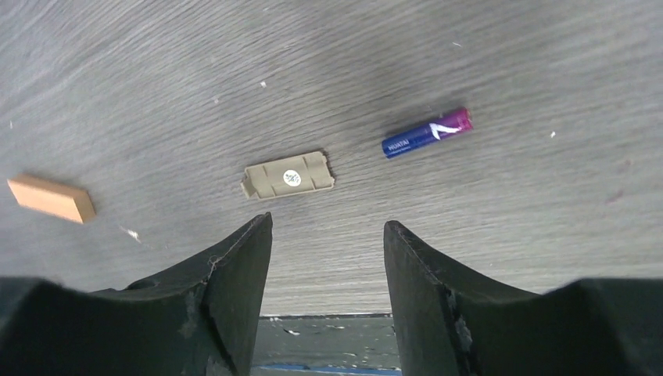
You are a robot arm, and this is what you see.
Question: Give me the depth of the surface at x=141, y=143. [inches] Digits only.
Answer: 9.3

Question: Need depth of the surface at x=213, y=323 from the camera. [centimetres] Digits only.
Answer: 7.8

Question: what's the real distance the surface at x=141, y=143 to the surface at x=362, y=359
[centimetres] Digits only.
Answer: 23.6

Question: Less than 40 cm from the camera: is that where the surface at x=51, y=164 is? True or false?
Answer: True.

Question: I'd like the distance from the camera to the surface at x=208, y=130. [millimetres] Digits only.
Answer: 212

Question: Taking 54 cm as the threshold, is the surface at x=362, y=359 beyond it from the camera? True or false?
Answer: False.

